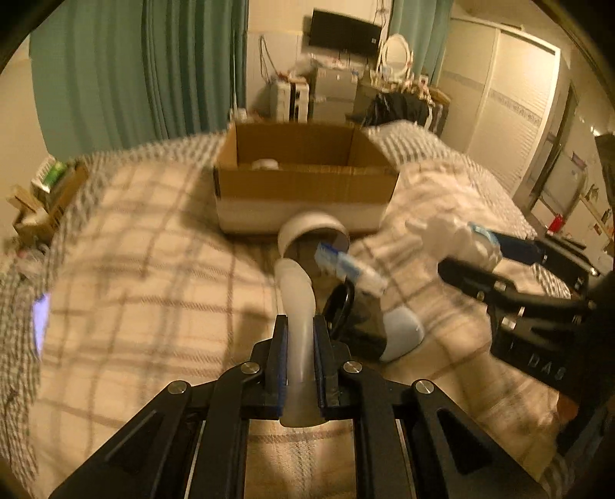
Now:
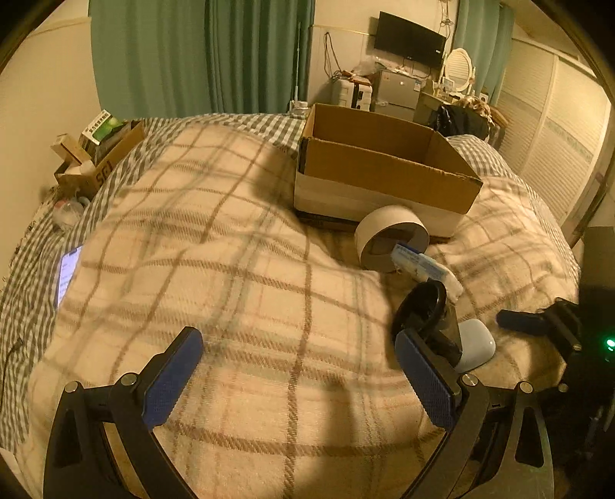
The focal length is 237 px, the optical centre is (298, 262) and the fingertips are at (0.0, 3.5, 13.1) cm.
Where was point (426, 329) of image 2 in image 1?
[339, 329]
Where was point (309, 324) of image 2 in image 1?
[231, 337]
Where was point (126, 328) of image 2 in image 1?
[94, 361]
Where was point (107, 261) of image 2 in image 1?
[71, 307]
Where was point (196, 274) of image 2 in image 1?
[139, 309]
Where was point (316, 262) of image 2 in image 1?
[241, 278]
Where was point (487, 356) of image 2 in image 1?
[415, 342]
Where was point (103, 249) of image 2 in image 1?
[66, 297]
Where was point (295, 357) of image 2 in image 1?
[220, 366]
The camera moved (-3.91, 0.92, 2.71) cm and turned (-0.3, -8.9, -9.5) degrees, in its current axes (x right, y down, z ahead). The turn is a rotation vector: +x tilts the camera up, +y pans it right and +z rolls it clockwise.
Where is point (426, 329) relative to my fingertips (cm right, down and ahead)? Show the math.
Same point in image 1: (339, 329)
Lens distortion: too large to triangulate
Depth ≈ 14.2 cm
Right of the camera ≈ 8.8 cm
Down from the camera ≈ 4.6 cm
Offset = (right, down, depth) - fingertips = (8.8, 4.6, 14.2) - (0.0, 3.5, 13.1) = (8.8, 1.1, 1.1) cm
If I closed now, would that point be between the fingertips? no
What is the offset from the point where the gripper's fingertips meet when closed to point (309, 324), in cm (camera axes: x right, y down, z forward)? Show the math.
Same point in image 1: (231, 337)
Lens distortion: too large to triangulate
Depth ≈ 14.5 cm
Right of the camera = (x - centre x) × depth / focal length = (309 - 298) × 14.5 / 237 = 0.7 cm
Down from the camera = (y - centre y) × depth / focal length = (324 - 262) × 14.5 / 237 = 3.8 cm
Offset = (right, down, depth) - fingertips = (0.7, 3.8, 14.5) - (0.0, 3.5, 13.1) = (0.7, 0.3, 1.4) cm
If I closed now, would that point be between the fingertips? maybe
